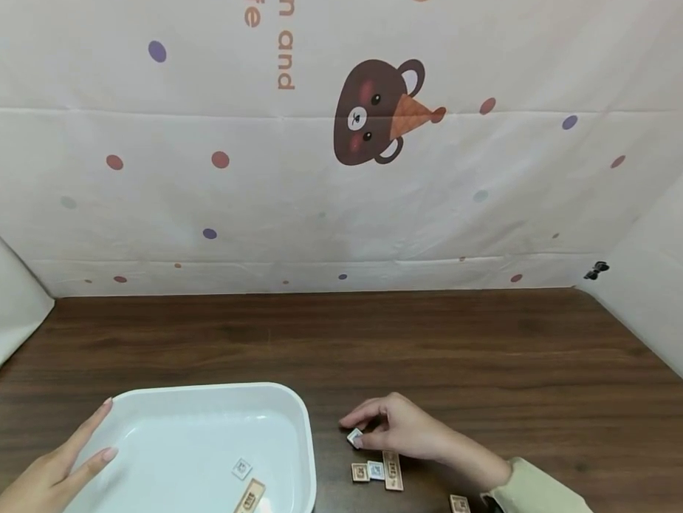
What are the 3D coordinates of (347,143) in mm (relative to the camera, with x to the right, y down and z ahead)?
(6, -142, 390)

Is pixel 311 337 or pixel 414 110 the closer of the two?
pixel 414 110

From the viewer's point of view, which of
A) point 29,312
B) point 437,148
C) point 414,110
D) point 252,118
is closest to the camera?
point 252,118

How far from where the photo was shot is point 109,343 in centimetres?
49.4

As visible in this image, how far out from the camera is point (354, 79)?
1.109 ft

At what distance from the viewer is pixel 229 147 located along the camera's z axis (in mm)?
365

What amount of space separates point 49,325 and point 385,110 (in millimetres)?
616

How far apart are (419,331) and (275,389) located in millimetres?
286

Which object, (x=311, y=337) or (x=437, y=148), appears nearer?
(x=437, y=148)

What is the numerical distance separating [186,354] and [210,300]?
0.422 feet

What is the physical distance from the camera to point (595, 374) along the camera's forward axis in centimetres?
56.1

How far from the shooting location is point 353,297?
2.132 ft

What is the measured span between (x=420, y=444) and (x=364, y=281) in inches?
11.98

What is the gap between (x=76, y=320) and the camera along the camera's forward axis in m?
0.517

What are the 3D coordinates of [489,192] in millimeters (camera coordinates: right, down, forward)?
(202, -99, 508)

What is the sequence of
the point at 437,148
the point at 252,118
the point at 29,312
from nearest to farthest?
1. the point at 252,118
2. the point at 437,148
3. the point at 29,312

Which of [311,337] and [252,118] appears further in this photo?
[311,337]

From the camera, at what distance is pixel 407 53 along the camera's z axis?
0.334 m

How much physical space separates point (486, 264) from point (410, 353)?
0.744ft

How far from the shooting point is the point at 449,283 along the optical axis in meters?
0.668

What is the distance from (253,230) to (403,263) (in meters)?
0.260

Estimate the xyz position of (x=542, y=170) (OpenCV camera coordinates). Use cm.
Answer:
(26.5, -12.8, 50.1)

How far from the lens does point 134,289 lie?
0.552 m
